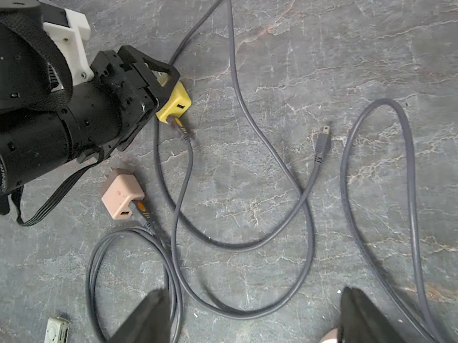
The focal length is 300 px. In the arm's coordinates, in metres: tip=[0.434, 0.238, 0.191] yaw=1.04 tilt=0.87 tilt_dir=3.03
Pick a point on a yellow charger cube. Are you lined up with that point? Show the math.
Yellow charger cube: pixel (179, 102)
Going straight down, the gripper lands at: (351, 263)
Gap right in the picture ≈ -0.179 m
Gap up in the picture ≈ 0.159 m
Picture right, in the arm's axes = (cos(yaw), sin(yaw)) = (cos(1.04), sin(1.04)) = (0.506, 0.862)
Picture up, in the arm's axes = (-sin(yaw), cos(yaw)) = (-0.862, 0.506)
Move = gap right × picture right + gap up × picture up = -0.179 × (0.506, 0.862) + 0.159 × (-0.862, 0.506) = (-0.228, -0.074) m
Goal = tip + move = (0.434, 0.238) + (-0.228, -0.074) = (0.206, 0.164) m
Length of the move = √((-0.228)² + (-0.074)²) = 0.240 m
Lined up (within 0.02 m)? 0.240 ≥ 0.02, so no
